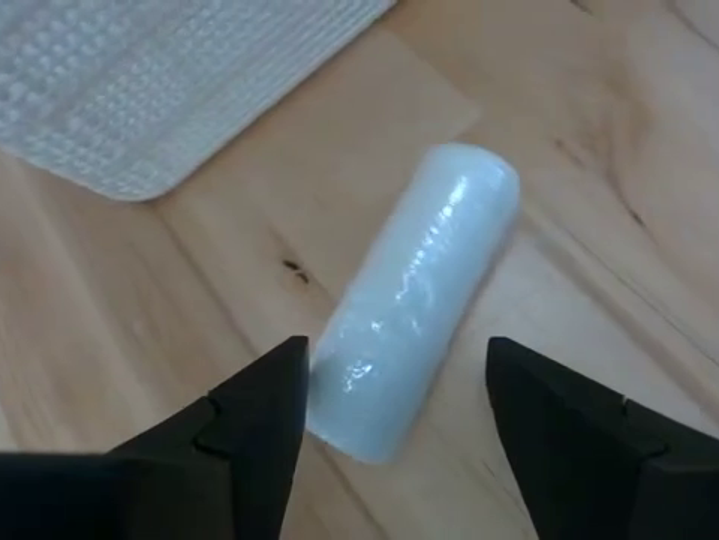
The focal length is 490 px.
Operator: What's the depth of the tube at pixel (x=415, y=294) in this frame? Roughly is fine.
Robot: 0.12 metres
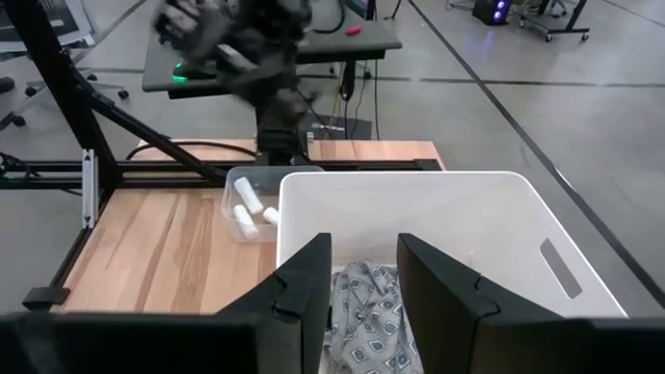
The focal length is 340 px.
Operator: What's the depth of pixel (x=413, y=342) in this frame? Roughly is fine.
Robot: 0.42 metres
